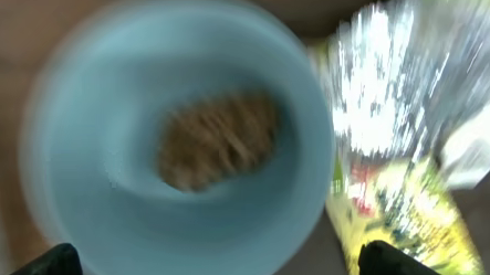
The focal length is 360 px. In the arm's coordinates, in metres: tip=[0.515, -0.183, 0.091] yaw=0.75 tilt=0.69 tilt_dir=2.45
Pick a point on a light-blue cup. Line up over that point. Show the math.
Light-blue cup: at (183, 45)
Going straight down, the gripper lands at: (233, 244)
Error right in the image ≈ -0.024 m
Error up in the image ≈ 0.088 m
Image right, in the arm's axes = (cos(yaw), sin(yaw)) = (cos(0.75), sin(0.75)) = (0.732, 0.682)
Image up, in the arm's axes = (-sin(yaw), cos(yaw)) = (-0.682, 0.732)
Move = error right × image right + error up × image up = -0.024 × (0.732, 0.682) + 0.088 × (-0.682, 0.732) = (-0.078, 0.048) m
Goal = tip + move = (0.515, -0.183) + (-0.078, 0.048) = (0.437, -0.135) m
Distance to move = √((-0.078)² + 0.048²) = 0.092 m
Already lined up (within 0.02 m)? 0.092 ≥ 0.02, so no
